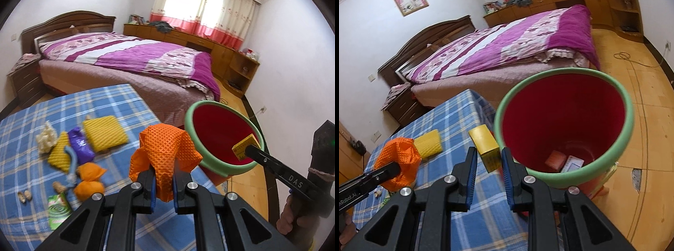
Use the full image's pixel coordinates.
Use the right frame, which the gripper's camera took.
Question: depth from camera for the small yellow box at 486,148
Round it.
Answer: 11 cm

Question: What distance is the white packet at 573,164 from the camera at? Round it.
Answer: 34 cm

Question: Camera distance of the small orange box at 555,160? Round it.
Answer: 36 cm

